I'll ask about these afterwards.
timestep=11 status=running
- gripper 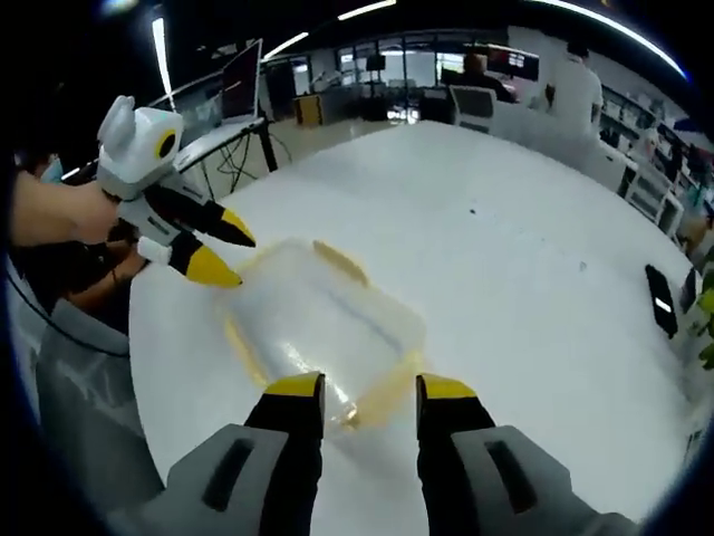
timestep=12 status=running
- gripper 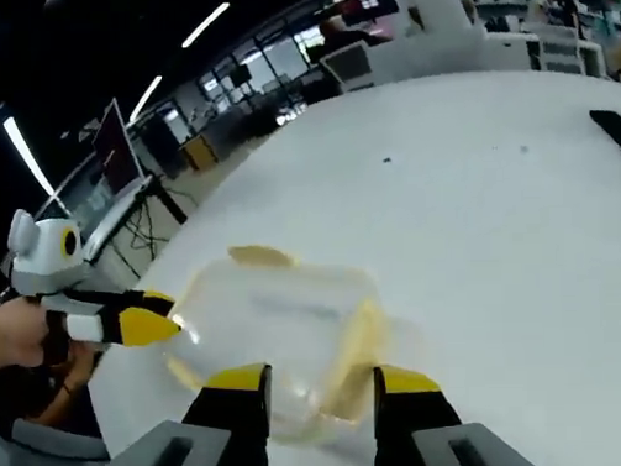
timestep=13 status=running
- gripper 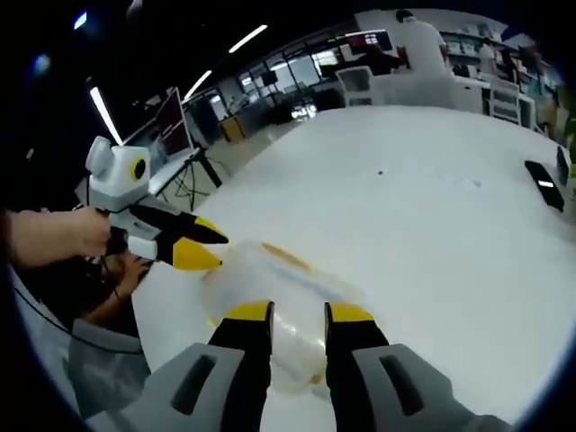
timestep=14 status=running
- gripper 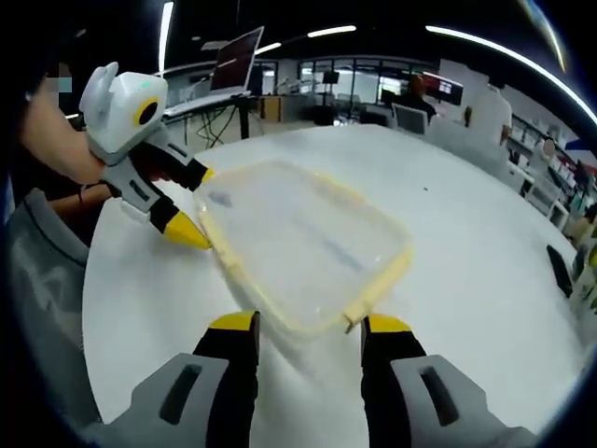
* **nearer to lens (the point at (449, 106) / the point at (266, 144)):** the point at (266, 144)
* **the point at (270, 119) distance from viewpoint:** 171.6 in
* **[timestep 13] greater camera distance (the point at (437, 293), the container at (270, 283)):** the container at (270, 283)
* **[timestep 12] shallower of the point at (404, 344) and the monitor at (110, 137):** the point at (404, 344)
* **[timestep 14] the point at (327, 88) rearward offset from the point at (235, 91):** 139.6 in
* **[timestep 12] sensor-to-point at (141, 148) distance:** 164.1 in
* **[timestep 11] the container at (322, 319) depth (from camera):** 9.7 in
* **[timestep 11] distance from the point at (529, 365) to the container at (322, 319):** 8.7 in
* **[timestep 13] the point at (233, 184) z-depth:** 23.2 in
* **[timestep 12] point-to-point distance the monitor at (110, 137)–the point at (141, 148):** 187.2 in
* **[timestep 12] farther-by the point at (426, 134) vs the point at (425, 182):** 3.8 in
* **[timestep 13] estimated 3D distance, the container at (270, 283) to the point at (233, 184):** 16.5 in
